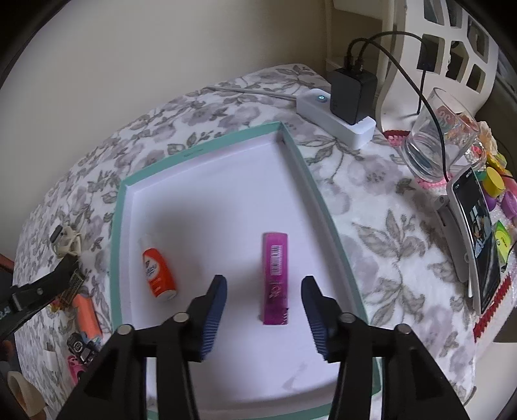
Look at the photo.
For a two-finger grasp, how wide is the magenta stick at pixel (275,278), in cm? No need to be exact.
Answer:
2 cm
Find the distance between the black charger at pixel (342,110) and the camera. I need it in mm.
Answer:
193 mm
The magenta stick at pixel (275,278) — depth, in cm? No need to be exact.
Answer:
16 cm
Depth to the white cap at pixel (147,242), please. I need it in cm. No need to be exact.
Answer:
19 cm
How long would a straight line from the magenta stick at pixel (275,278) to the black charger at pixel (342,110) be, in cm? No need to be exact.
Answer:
20 cm
